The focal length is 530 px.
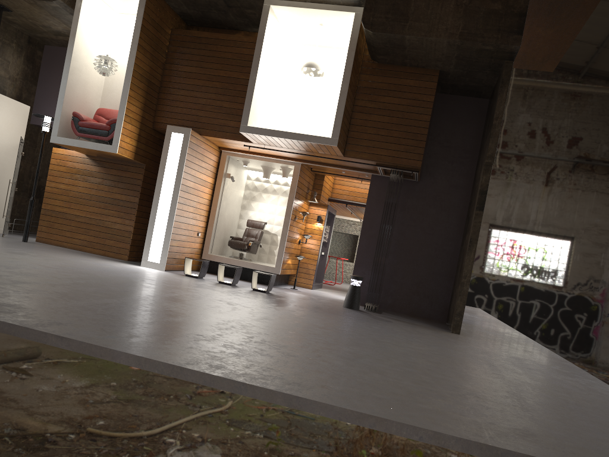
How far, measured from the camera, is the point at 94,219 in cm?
1214

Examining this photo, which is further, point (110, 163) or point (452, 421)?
point (110, 163)

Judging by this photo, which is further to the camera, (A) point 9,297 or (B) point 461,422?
(A) point 9,297

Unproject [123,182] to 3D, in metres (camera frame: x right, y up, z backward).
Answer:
(-4.13, 1.64, -12.02)

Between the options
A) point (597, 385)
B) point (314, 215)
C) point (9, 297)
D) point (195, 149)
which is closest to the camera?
point (9, 297)

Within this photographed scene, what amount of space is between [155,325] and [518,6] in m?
8.05

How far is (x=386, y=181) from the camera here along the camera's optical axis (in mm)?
12158

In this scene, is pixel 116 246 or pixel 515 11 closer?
pixel 515 11

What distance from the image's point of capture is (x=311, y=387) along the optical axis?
3.94m

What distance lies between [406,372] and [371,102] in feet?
23.4

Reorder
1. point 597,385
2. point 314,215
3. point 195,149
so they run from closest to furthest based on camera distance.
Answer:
point 597,385
point 195,149
point 314,215

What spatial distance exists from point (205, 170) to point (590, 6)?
9.36 metres

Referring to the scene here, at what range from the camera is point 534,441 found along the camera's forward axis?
3641 millimetres

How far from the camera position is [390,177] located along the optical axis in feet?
36.1

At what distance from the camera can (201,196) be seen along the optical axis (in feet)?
40.4

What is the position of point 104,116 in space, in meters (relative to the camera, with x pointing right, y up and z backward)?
(-4.46, 3.10, -11.78)

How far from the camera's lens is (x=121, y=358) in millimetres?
3926

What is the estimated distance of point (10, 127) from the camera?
12.5m

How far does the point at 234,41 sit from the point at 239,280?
5.38 meters

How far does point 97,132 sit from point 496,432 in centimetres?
1006

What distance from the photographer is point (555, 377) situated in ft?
22.2

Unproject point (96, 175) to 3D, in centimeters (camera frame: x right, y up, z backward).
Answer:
(-482, 184, -1217)

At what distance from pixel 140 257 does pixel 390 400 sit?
9.66 meters
